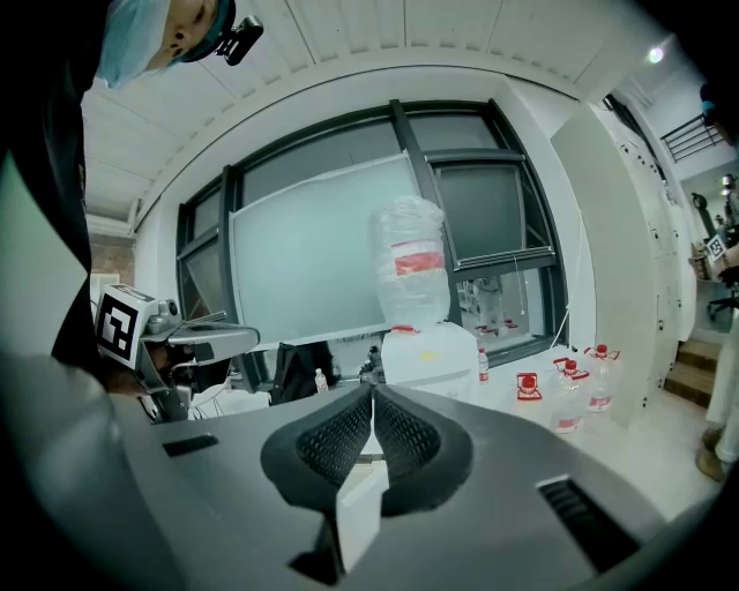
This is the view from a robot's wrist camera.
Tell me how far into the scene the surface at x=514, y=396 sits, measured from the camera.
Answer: about 74 centimeters
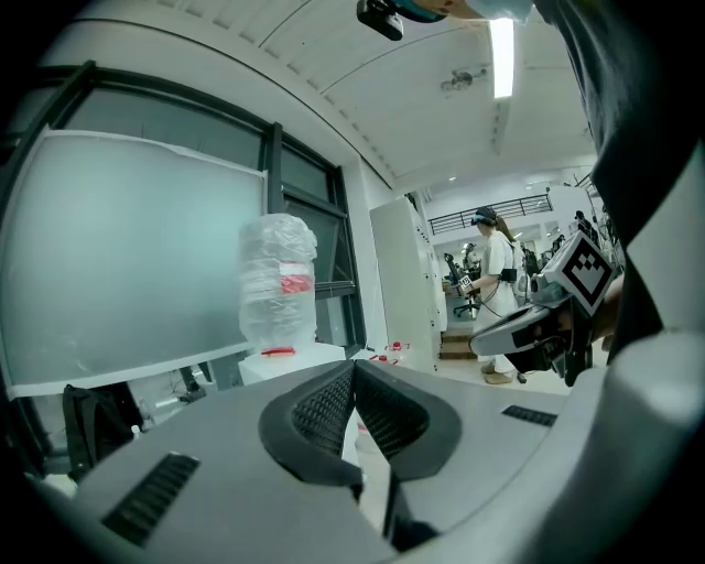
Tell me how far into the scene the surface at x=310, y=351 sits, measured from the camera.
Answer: about 58 centimeters
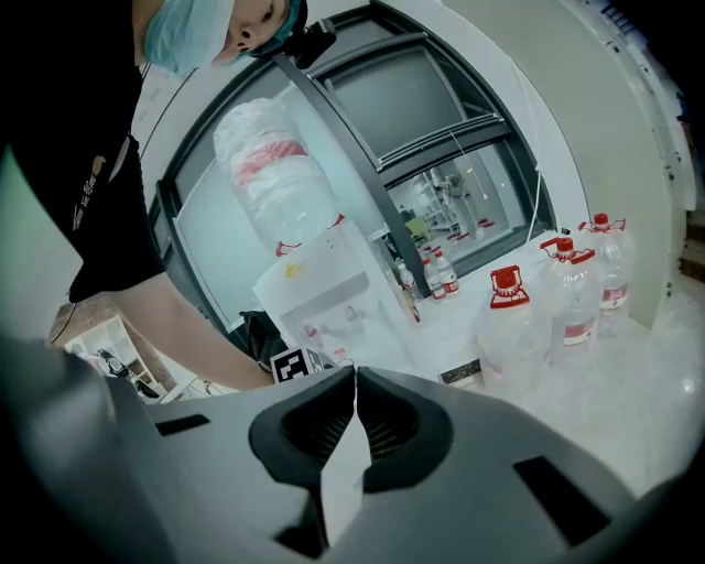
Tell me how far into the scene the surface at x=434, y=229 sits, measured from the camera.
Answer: about 120 centimeters
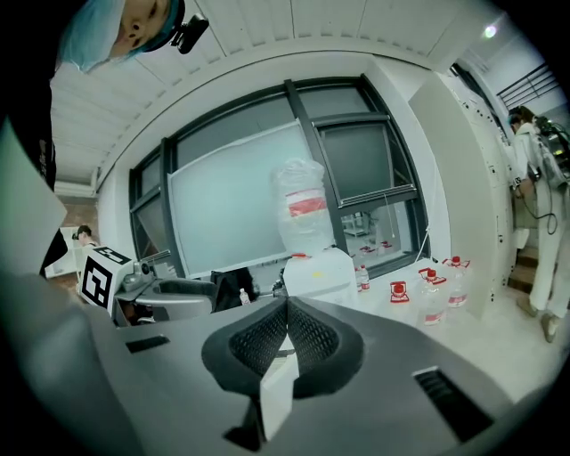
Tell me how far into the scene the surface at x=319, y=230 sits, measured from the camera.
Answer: about 62 centimeters
